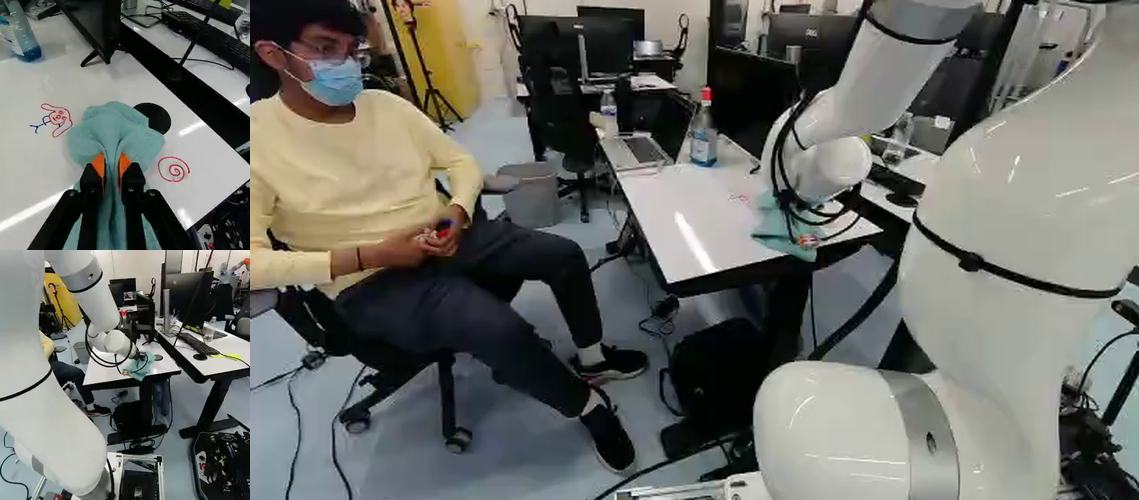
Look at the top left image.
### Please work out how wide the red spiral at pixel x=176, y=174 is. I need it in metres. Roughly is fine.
approximately 0.05 metres

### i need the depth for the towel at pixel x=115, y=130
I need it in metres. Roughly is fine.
approximately 0.20 metres

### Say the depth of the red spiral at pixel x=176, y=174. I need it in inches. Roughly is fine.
approximately 9 inches

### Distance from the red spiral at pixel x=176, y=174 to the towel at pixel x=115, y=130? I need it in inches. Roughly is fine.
approximately 5 inches

